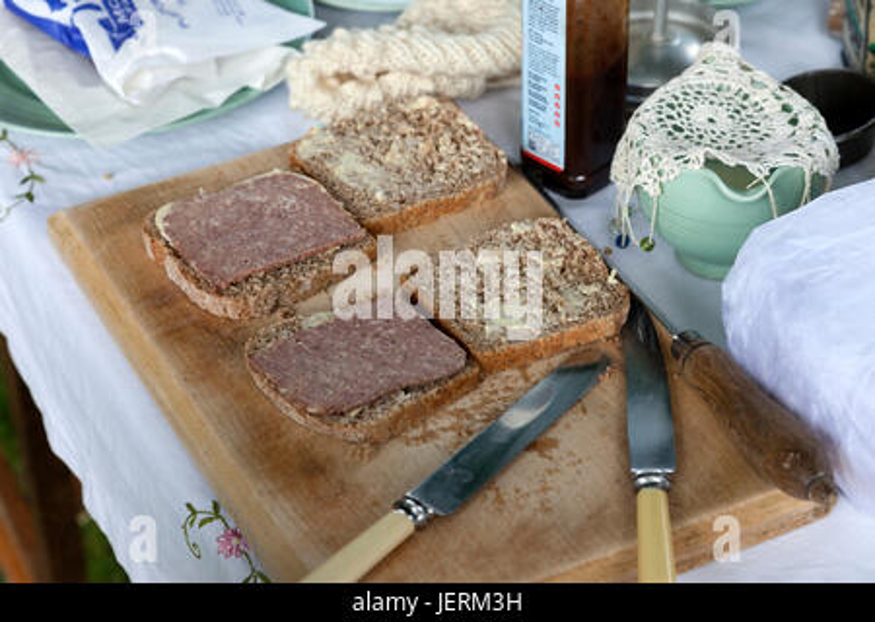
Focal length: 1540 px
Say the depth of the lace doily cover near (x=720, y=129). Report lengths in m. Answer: 0.786 m
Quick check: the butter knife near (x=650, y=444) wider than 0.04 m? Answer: nope
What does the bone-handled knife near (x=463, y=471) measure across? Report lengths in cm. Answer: 1.7 cm
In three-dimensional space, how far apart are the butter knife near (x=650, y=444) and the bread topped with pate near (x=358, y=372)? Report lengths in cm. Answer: 14.4 cm
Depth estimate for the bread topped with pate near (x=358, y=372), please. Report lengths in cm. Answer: 73.9 cm
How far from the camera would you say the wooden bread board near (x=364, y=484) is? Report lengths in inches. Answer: 27.5 in
